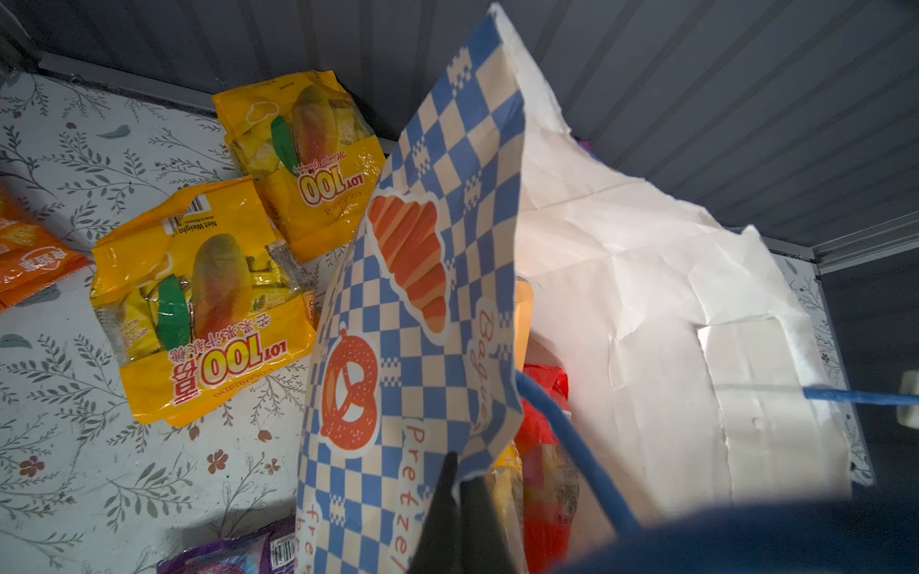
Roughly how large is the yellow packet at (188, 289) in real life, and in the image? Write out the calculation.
Real size: about 16.2 cm
Edges: (147, 212), (242, 388)
Size in pixels = sqrt((242 - 147)^2 + (388 - 212)^2) = 200 px
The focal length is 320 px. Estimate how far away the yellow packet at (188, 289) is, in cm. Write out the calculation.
Depth = focal length * real size / size in pixels = 320 * 16.2 / 200 = 25.9 cm
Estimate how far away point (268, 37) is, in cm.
33.0
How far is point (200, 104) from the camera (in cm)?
37.5
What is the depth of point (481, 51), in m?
0.090
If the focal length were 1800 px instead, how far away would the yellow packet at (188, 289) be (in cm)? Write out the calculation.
Depth = focal length * real size / size in pixels = 1800 * 16.2 / 200 = 145.8 cm
